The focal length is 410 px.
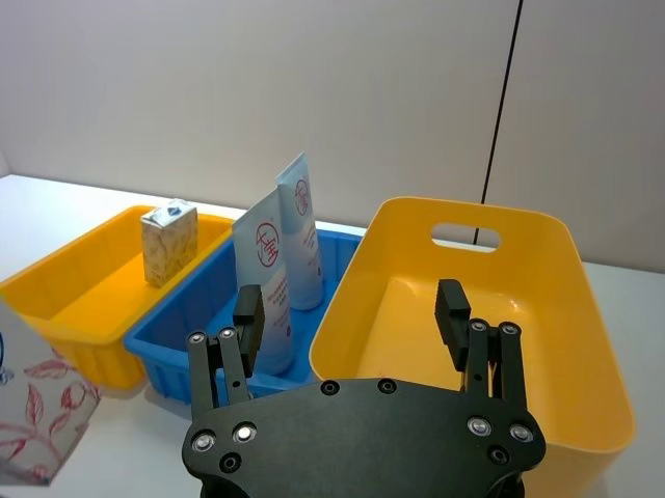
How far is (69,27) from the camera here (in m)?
0.611

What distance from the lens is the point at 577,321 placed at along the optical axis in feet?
1.022

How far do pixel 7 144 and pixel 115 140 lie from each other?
0.871ft

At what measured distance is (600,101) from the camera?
0.460m

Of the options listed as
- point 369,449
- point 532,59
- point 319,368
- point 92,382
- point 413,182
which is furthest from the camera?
point 413,182

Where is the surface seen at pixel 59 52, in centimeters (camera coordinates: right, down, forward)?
(-43.3, -30.8, 63.8)

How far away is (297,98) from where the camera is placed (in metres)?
0.568

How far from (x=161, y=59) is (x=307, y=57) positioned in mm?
227

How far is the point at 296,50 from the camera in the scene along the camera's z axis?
534mm

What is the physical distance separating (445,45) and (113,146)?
0.566m

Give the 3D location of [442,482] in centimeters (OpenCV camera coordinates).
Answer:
(2.5, 5.5, 9.4)

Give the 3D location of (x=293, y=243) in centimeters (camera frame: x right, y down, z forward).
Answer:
(-4.0, -0.4, 40.4)

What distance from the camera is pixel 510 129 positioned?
50.7 cm

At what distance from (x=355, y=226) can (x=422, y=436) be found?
55.6 centimetres

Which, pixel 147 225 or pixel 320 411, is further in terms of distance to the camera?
pixel 147 225

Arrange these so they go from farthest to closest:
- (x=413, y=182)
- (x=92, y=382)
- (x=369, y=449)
(x=413, y=182), (x=92, y=382), (x=369, y=449)

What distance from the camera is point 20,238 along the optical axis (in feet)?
1.967

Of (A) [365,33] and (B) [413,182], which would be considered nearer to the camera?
(A) [365,33]

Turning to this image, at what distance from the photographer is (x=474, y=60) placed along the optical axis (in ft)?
1.574

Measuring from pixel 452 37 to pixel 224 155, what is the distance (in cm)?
37.4

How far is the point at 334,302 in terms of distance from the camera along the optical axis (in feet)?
0.991

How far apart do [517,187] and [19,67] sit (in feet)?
2.665

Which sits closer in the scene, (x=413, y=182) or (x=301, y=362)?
(x=301, y=362)
